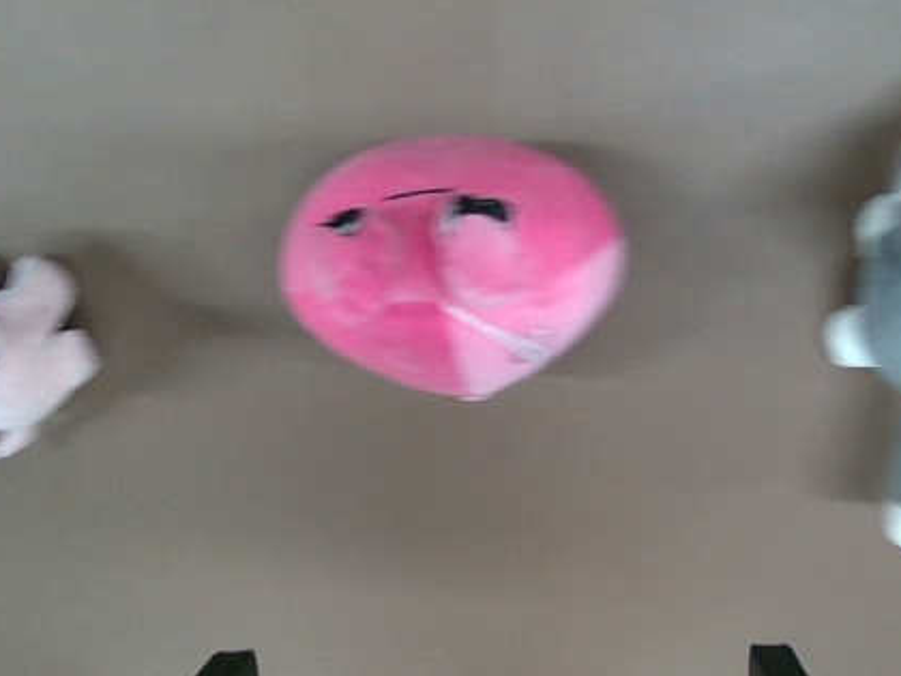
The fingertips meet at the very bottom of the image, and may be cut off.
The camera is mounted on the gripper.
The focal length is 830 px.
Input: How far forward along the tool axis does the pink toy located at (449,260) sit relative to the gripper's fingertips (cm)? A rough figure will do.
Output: 22 cm
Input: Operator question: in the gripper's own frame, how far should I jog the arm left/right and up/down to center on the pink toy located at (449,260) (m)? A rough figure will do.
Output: left by 0.04 m, up by 0.08 m
